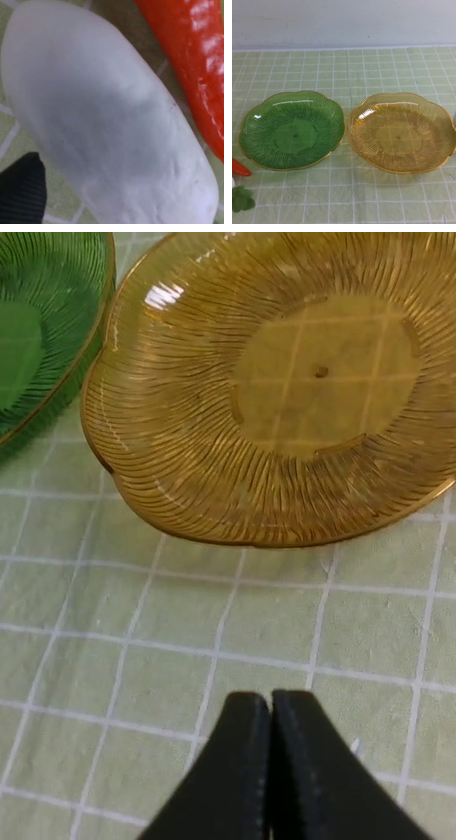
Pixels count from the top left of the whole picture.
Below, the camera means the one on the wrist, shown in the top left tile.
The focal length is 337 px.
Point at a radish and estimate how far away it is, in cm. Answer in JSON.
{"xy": [93, 104], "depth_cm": 11.4}
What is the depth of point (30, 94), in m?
0.116
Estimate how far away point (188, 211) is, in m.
0.135
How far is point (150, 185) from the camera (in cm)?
12.4
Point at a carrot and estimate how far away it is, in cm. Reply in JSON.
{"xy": [194, 40], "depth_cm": 14.6}
